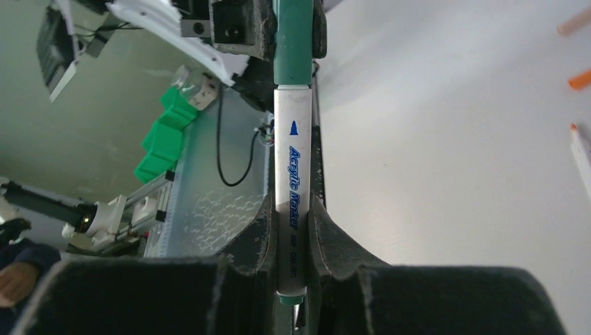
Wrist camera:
[request] Tell me the distance from the camera to the point at (x=491, y=43). In mm, please.
[reply] 376 mm
[request] Tell me the distance from the camera to the point at (x=442, y=179). In mm, please.
[reply] 351 mm
[request] Tell me the distance from the camera to the point at (x=502, y=209). In mm, please.
[reply] 299 mm
[request] Tell me the distance from the camera to the point at (x=420, y=216). In mm, please.
[reply] 352 mm
[request] Tell me the distance from the camera to the point at (x=27, y=156). In mm, please.
[reply] 1596 mm
[request] Tell me the distance from the camera to the point at (x=543, y=202). In mm, please.
[reply] 279 mm
[request] Check: the point at (x=155, y=94) nearer than 810 mm to camera?
[reply] No
[request] What distance is there between the point at (x=442, y=179) and the point at (x=491, y=43) (mm)?
[reply] 188 mm
